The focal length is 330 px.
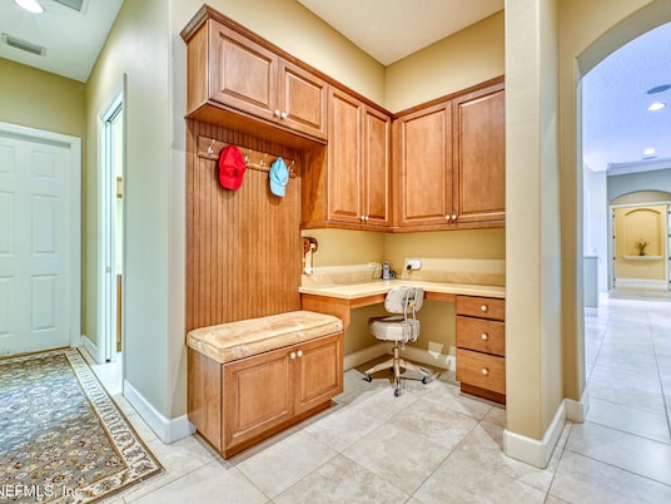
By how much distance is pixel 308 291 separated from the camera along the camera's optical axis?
2.64 m

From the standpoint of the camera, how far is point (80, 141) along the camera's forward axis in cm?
384

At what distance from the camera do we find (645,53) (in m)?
3.13

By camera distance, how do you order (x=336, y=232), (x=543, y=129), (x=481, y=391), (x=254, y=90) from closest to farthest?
1. (x=543, y=129)
2. (x=254, y=90)
3. (x=481, y=391)
4. (x=336, y=232)

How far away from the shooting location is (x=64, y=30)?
9.95ft

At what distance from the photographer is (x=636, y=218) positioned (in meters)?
8.84

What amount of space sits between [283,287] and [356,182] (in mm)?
1084

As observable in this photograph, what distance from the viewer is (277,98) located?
217 cm

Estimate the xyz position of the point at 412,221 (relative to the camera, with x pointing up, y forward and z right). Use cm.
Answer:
(29, 304, 73)

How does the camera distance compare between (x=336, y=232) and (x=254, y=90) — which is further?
(x=336, y=232)

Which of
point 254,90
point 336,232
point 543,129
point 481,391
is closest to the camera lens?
point 543,129

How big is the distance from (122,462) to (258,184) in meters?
1.83

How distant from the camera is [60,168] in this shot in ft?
12.3

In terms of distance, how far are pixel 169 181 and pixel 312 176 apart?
3.53 ft

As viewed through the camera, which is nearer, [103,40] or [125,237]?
[125,237]

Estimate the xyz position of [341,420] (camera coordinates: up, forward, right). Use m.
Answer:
(-1.13, 2.20, 0.04)

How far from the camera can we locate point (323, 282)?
2954mm

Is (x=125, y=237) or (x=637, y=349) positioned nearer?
(x=125, y=237)

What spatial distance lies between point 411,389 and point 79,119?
15.2 feet

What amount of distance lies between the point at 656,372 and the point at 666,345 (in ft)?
3.91

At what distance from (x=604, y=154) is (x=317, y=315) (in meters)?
7.40

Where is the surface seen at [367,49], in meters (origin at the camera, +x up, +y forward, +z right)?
(2.04, 3.25, 0.33)

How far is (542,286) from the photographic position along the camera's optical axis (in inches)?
66.0
